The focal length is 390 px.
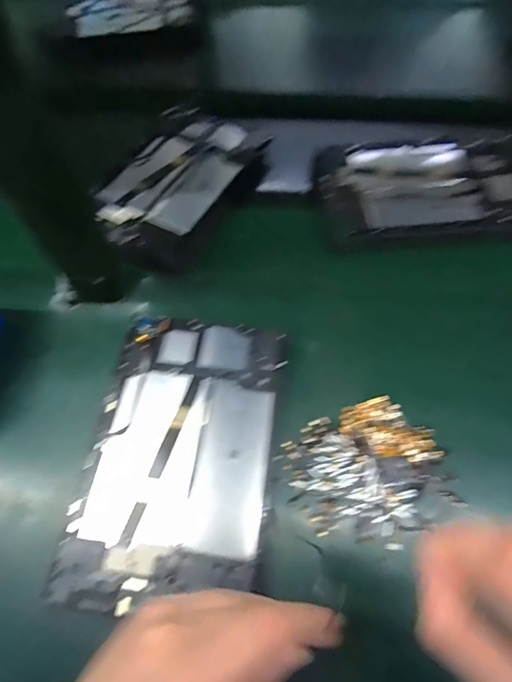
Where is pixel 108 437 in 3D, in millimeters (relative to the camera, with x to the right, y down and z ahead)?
(-127, 83, 332)

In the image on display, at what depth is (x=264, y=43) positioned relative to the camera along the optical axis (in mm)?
1025

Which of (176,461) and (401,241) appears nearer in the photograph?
(176,461)

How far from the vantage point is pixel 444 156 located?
1.557 ft

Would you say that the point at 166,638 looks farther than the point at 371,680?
No

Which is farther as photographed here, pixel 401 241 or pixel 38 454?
pixel 401 241

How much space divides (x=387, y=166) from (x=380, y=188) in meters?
0.036

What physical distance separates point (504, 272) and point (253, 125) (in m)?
0.367

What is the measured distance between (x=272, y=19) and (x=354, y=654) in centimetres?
126.5

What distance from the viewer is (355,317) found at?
0.484m

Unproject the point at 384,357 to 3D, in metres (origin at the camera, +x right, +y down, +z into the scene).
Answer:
(0.161, 0.021, 0.483)

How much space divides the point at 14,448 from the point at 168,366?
0.178m

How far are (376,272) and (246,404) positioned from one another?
24.6cm

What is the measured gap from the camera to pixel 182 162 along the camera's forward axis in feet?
1.591

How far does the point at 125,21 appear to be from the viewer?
65.4 cm

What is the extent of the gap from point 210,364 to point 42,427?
18.9 cm

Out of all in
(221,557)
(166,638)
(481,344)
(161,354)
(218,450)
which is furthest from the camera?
(481,344)

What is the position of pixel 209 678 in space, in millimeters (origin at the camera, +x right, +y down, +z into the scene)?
(-18, 132, 151)

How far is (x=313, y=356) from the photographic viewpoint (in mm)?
491

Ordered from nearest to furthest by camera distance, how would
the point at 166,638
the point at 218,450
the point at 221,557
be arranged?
the point at 166,638, the point at 221,557, the point at 218,450

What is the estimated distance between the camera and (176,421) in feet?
1.108

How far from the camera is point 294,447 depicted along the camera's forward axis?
335 millimetres

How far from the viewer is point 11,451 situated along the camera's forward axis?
37.9 cm
